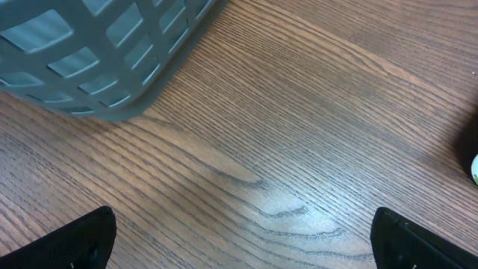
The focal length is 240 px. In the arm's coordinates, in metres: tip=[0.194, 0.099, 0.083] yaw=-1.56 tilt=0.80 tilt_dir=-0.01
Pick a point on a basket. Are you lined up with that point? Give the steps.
Basket: at (137, 33)
Going straight down, the gripper lands at: (236, 221)
Gap right in the picture: about -0.055 m
Gap up in the picture: about 0.096 m
Picture right, in the arm's axes = (cos(yaw), sin(yaw)) = (cos(-1.56), sin(-1.56)) = (0.011, -1.000)
Picture up, in the arm's axes = (-sin(yaw), cos(yaw)) = (1.000, 0.011)
Move = gap right * picture right + gap up * picture up = -0.055 * (0.011, -1.000) + 0.096 * (1.000, 0.011) = (0.095, 0.056) m
Target = tip + move = (0.194, 0.099) + (0.095, 0.056) = (0.289, 0.155) m
Distance to move = sqrt(0.095^2 + 0.056^2) = 0.110 m
Lined up (within 0.02 m)? 0.110 >= 0.02, so no
